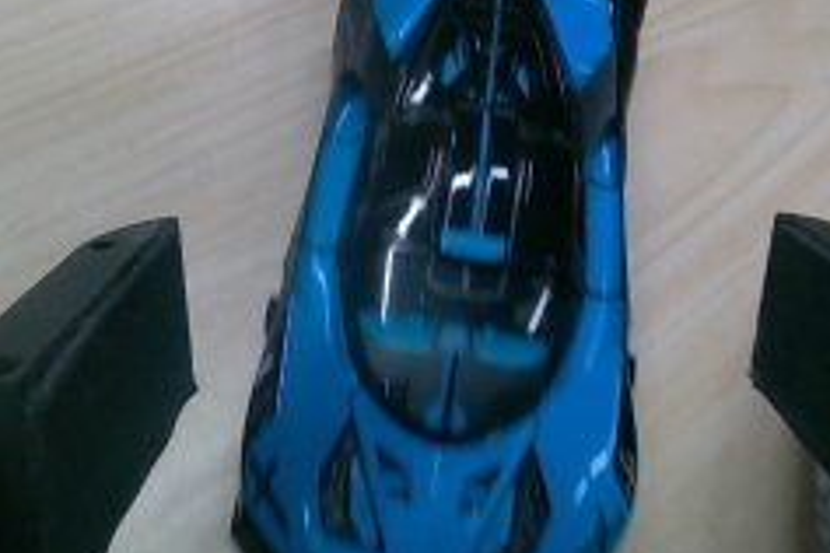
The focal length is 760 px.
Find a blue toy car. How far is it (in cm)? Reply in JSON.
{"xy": [439, 460], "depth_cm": 12.7}
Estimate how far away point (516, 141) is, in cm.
14.8
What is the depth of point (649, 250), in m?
0.175
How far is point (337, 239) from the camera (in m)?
0.140
